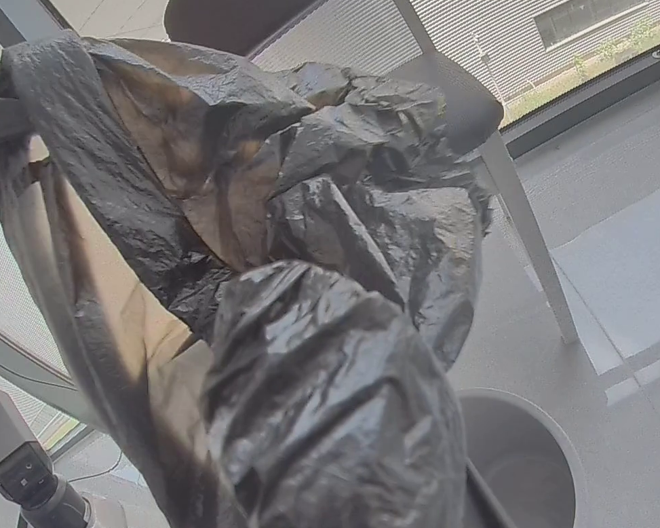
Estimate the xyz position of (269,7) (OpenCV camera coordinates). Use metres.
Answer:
(-0.119, -0.411, 0.511)

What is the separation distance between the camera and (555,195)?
693mm

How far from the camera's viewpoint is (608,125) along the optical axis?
2.272 feet

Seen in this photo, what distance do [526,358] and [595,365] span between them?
0.12 m

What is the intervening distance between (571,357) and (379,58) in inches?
30.71

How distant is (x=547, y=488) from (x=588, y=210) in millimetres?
558

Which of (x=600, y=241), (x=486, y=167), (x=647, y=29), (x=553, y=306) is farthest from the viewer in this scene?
(x=647, y=29)

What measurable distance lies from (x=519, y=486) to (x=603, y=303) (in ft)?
1.12

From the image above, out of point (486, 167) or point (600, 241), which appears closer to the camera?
point (486, 167)

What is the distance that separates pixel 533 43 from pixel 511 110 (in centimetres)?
20.1

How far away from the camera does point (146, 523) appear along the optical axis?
0.98m

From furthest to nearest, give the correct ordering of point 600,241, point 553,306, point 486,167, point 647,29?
point 647,29, point 600,241, point 553,306, point 486,167

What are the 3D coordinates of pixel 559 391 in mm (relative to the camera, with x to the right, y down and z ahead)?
(353, 207, 455)

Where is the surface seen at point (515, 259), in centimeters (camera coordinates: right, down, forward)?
(38.7, -1.1, 67.0)

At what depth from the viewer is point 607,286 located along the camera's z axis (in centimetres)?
49.1

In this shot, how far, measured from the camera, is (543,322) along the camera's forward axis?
544 millimetres

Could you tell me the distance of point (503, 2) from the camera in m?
0.68

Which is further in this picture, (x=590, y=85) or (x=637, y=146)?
(x=590, y=85)

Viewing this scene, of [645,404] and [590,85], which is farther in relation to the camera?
[590,85]

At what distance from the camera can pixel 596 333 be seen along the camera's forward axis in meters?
0.46

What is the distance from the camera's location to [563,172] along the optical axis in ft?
2.35

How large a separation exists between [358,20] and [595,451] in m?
0.98

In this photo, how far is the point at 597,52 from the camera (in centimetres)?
70.5
